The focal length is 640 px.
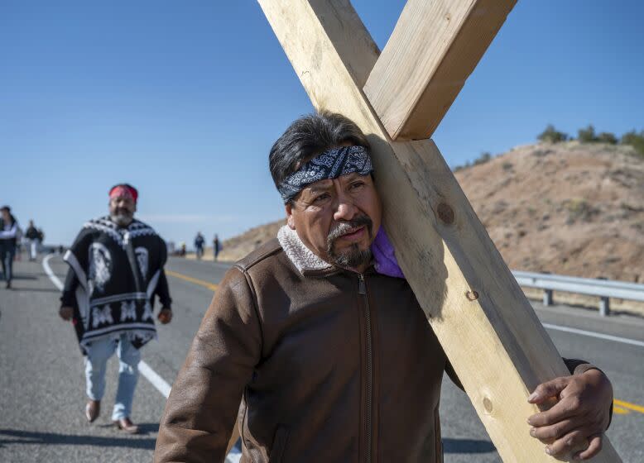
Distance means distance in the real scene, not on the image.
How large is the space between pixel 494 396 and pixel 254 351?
67 cm

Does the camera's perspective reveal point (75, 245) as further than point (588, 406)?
Yes

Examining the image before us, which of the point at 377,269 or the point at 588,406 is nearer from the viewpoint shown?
the point at 588,406

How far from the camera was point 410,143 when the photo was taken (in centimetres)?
156

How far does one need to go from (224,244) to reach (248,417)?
192 ft

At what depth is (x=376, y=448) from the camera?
179cm

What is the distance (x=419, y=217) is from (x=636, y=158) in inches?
1499

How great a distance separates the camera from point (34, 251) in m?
29.2

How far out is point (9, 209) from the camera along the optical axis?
1498cm

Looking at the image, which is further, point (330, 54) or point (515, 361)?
point (330, 54)

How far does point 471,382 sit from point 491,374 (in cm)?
6

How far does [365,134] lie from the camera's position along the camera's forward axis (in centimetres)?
163

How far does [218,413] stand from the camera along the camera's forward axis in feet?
5.60

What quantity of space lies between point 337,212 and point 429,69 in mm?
485

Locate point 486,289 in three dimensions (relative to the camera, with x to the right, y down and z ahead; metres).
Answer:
(0.37, 0.13, 1.44)

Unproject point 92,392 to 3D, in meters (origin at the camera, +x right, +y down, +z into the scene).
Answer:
(-1.95, 1.37, 5.46)

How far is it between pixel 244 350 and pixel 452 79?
89 cm

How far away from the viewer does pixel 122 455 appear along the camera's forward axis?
4703 millimetres

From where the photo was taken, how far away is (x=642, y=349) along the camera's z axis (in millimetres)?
8516

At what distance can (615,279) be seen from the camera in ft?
68.1

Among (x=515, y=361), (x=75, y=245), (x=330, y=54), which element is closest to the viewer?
(x=515, y=361)

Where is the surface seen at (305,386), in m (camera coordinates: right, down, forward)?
(-0.04, 0.43, 1.77)

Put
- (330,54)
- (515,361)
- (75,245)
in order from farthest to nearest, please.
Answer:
(75,245) → (330,54) → (515,361)
